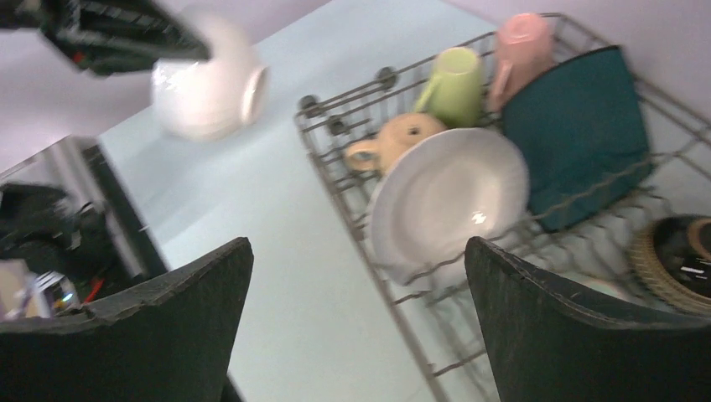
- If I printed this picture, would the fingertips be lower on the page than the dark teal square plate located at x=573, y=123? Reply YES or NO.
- YES.
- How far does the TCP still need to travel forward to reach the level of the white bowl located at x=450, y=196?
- It's 17.2 cm.
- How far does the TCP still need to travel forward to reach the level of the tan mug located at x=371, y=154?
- It's 26.3 cm.
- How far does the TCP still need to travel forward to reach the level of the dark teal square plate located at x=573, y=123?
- It's 24.5 cm.
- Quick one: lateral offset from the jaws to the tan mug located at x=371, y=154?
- Close to 1.8 cm to the right.
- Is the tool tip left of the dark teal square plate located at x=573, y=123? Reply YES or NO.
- YES
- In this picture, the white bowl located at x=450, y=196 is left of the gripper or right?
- Right.
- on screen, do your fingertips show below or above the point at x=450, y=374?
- The fingertips appear above the point at x=450, y=374 in the frame.
